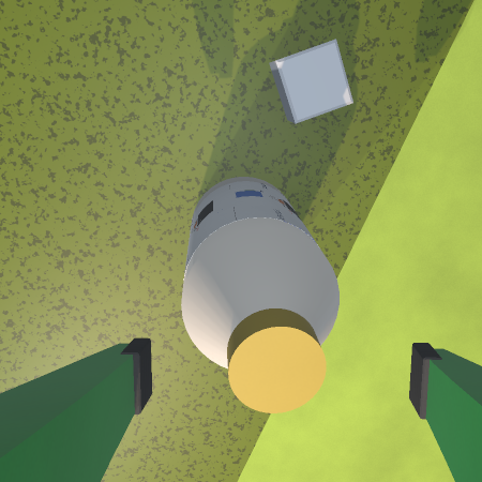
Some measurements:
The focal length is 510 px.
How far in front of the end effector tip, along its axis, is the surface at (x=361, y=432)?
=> 18.4 cm.
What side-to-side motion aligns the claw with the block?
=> 1.5 cm to the right.
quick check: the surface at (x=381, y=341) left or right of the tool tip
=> Right.
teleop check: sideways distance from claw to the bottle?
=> 0.8 cm to the left.
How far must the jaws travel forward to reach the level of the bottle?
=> 0.7 cm.
